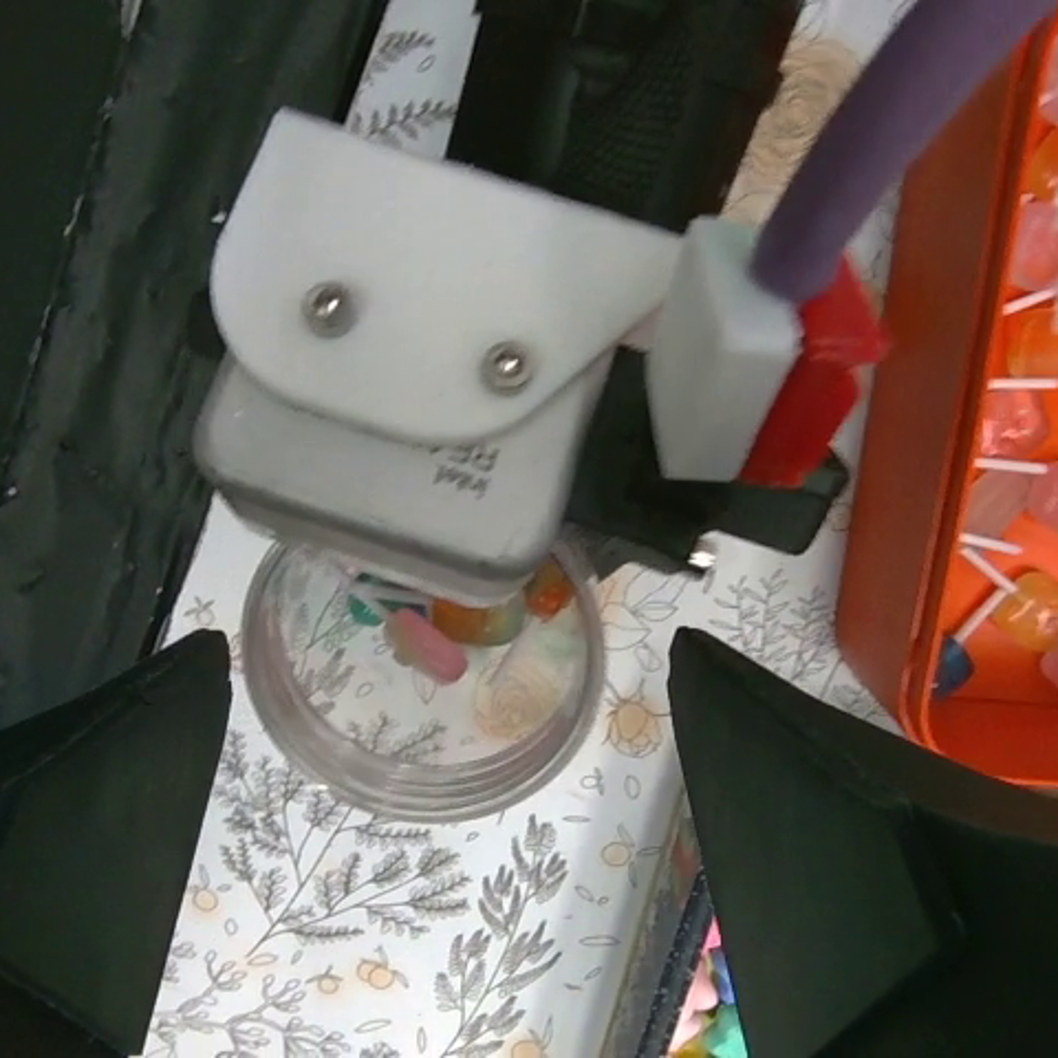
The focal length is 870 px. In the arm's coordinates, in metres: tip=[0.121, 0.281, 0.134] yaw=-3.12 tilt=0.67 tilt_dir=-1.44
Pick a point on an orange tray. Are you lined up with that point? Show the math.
Orange tray: pixel (1008, 726)
Going straight down, the gripper lands at: (486, 521)
Error right in the image ≈ 0.148 m
Error up in the image ≈ -0.051 m
Image right, in the arm's axes = (cos(yaw), sin(yaw)) = (cos(-3.12), sin(-3.12)) = (-1.000, -0.022)
Image up, in the arm's axes = (-sin(yaw), cos(yaw)) = (0.022, -1.000)
Move = error right * image right + error up * image up = 0.148 * (-1.000, -0.022) + (-0.051) * (0.022, -1.000) = (-0.149, 0.048) m
Target = tip + move = (0.121, 0.281) + (-0.149, 0.048) = (-0.028, 0.329) m
Length of the move = sqrt((-0.149)^2 + 0.048^2) = 0.157 m
Lined up (within 0.02 m)? 0.157 >= 0.02, so no
